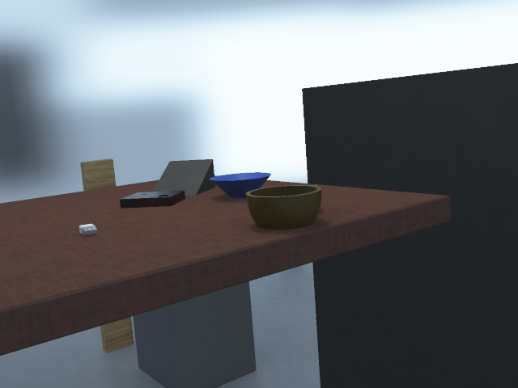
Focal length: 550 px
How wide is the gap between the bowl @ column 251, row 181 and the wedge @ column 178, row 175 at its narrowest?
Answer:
4.6 cm
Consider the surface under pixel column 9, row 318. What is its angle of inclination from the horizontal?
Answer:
90 deg
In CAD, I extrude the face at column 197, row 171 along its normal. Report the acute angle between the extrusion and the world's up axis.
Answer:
31 deg
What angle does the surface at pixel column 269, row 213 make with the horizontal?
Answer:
76 deg
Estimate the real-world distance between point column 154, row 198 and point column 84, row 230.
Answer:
16.1 cm
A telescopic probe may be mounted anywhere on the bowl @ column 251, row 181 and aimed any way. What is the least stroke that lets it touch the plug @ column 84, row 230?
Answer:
18.3 cm
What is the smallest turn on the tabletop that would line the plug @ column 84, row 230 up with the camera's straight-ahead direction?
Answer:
29 deg
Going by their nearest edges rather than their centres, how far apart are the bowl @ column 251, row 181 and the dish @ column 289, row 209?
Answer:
12.7 cm
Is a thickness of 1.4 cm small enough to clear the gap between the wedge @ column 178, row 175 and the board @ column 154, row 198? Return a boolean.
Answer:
true
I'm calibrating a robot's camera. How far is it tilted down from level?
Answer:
8 deg
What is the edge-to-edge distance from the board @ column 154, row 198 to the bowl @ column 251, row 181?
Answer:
4.2 cm
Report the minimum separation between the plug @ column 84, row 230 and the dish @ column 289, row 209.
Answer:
15.3 cm
